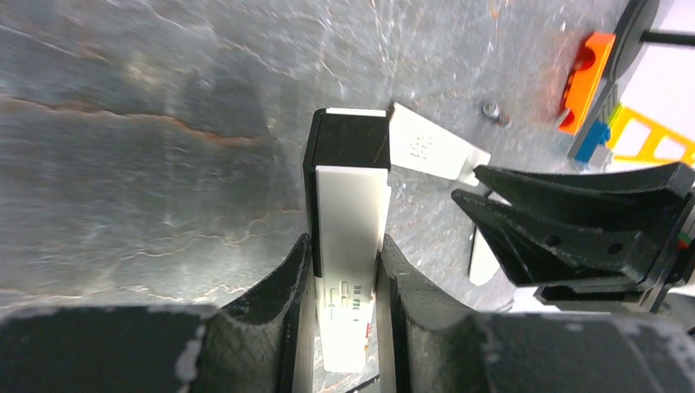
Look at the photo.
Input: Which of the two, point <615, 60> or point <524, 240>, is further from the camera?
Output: Point <615, 60> is the more distant one.
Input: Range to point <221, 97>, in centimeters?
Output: Around 11.1 cm.
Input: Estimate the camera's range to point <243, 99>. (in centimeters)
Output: It's 11.6 cm away.
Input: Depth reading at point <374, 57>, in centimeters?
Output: Looks like 15.1 cm.
